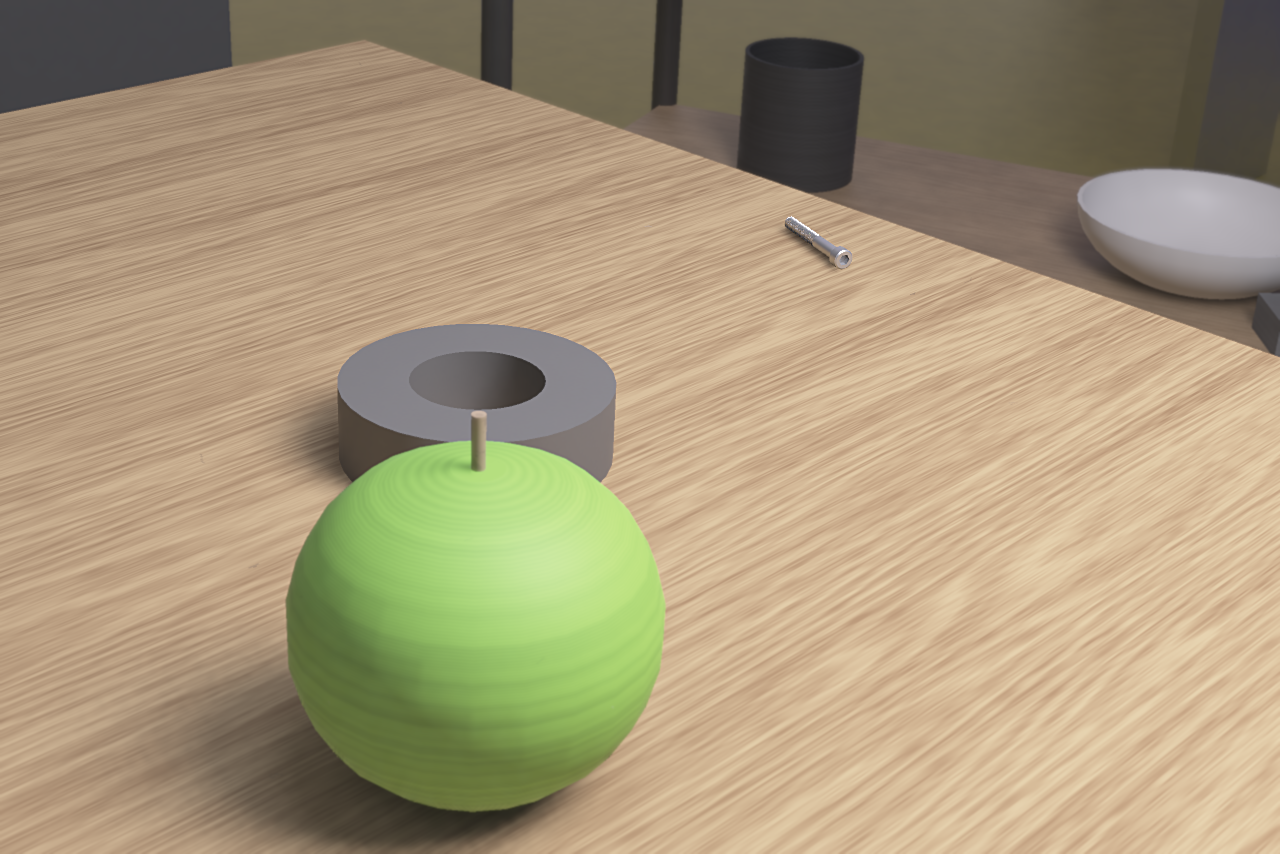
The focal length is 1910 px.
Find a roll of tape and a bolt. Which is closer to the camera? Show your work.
Roll of tape: at (475, 382), depth ≈ 46.5 cm
Bolt: at (820, 243), depth ≈ 57.9 cm
Depths: 46.5 < 57.9
Closer: roll of tape
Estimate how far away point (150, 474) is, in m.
0.44
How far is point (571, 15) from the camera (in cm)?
414.5
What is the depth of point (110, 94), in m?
0.69
